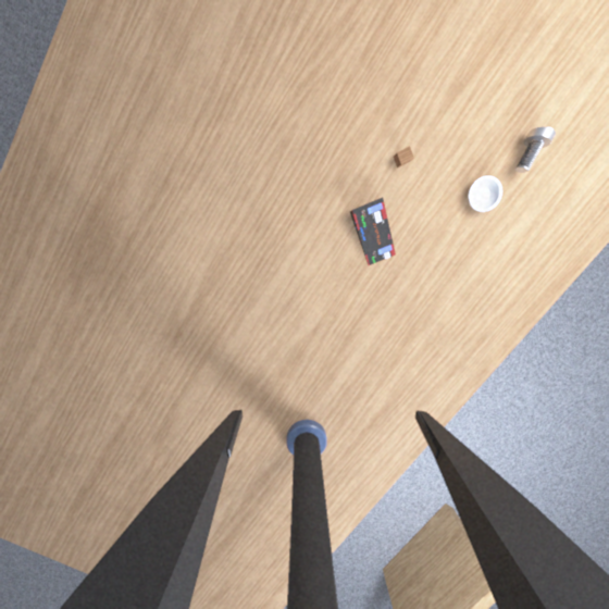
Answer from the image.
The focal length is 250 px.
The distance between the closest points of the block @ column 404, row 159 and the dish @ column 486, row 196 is 11.8 cm.
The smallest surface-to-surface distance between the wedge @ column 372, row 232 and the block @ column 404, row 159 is 6.1 cm.
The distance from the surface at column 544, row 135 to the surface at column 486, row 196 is 10.9 cm.
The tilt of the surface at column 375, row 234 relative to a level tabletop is 13°.
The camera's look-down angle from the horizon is 78°.
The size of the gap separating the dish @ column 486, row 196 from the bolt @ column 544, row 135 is 3.4 cm.
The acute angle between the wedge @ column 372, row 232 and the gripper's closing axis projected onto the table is 69°.
